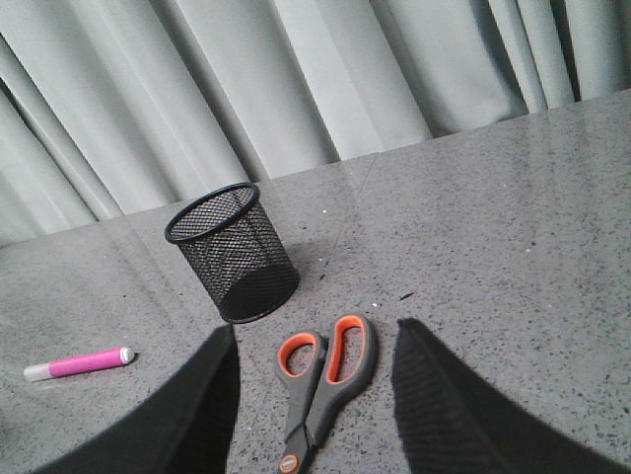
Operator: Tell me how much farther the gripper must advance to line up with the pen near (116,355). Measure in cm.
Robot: about 27.7 cm
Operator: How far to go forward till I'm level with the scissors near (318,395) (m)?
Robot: about 0.154 m
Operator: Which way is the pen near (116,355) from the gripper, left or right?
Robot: left
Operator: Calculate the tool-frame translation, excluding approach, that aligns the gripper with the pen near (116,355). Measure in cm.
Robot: 18.0 cm left, then 19.4 cm down
